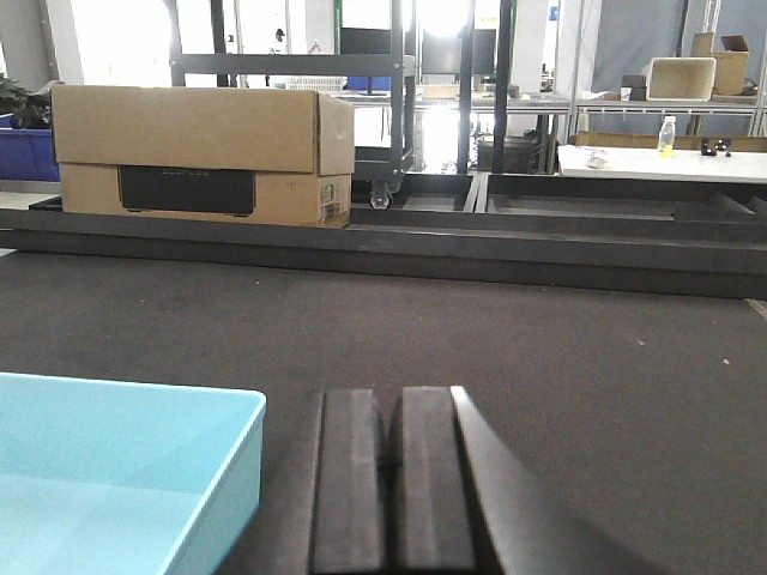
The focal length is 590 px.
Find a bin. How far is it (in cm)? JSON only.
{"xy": [119, 480], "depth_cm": 50.2}
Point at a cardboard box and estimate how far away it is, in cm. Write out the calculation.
Pixel: (197, 157)
Edges: (56, 150), (354, 160)
Size in pixels = sqrt((354 - 56)**2 + (160 - 150)**2) = 298 px
Physical size ~ 54.2 cm
Distance from the camera = focal length * physical size / size in pixels = 590 * 54.2 / 298 = 107.3 cm
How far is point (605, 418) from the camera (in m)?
0.60
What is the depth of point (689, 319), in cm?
82.8
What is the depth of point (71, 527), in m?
0.46
